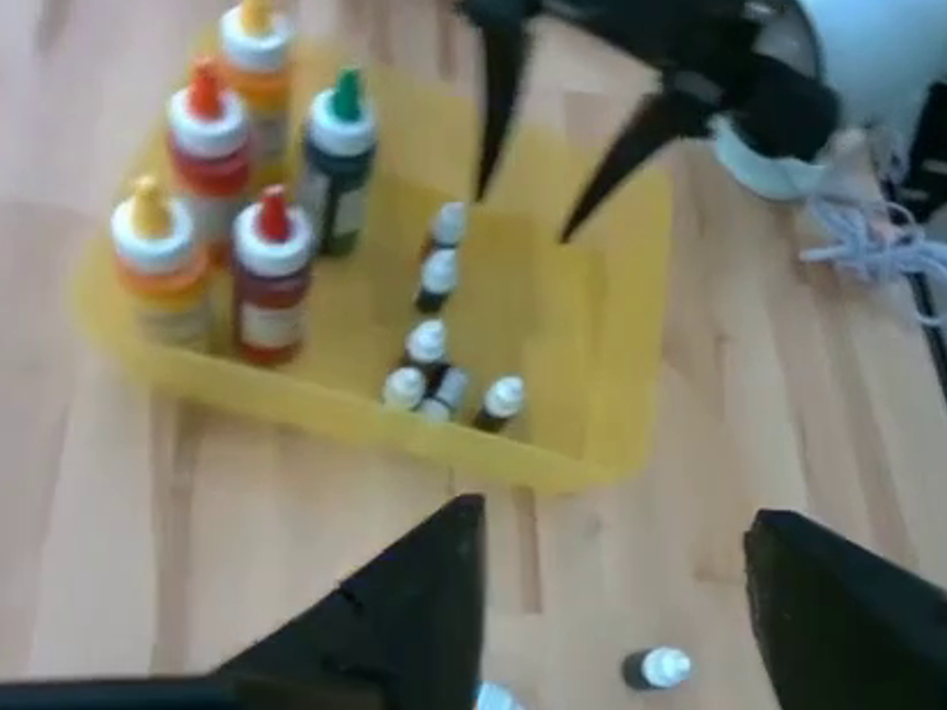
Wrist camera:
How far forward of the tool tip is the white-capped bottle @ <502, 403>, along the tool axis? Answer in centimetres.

24.9

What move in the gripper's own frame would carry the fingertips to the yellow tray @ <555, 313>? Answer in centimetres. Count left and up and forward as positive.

[1.3, -4.7, 34.0]

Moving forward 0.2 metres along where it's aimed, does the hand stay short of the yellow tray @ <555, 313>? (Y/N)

Y

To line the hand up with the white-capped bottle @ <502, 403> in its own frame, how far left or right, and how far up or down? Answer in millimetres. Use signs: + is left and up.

[39, -71]

